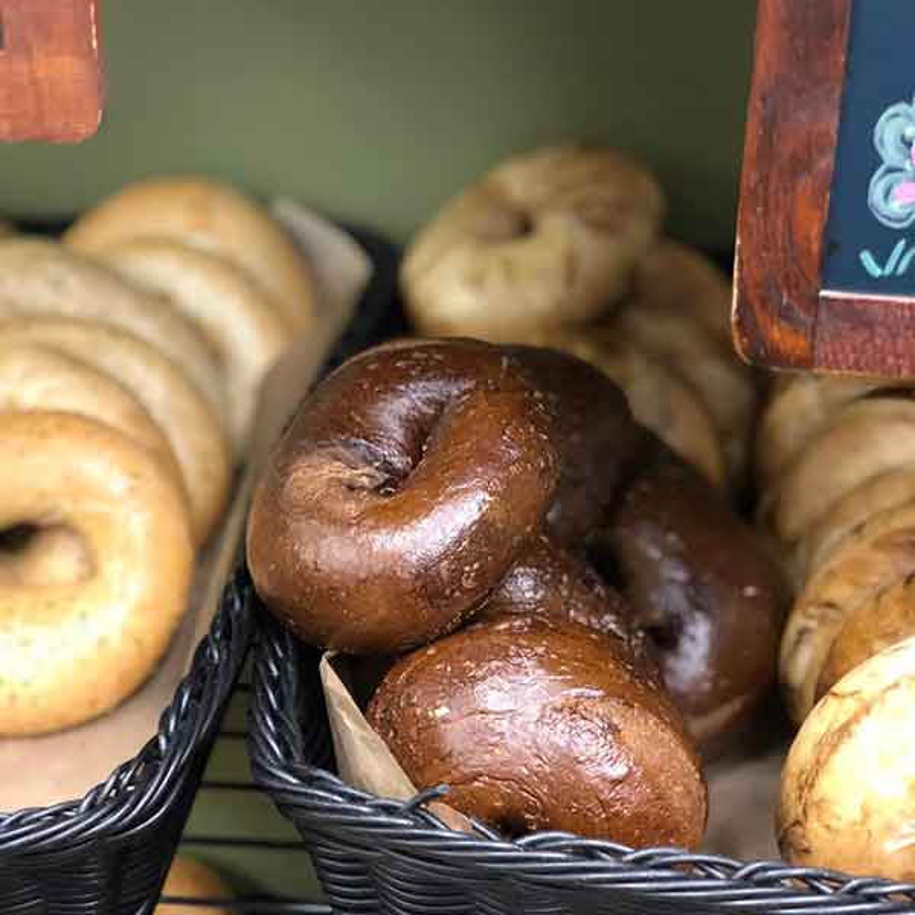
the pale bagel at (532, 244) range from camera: 92 centimeters
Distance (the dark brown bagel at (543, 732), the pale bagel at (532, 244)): 31 centimeters
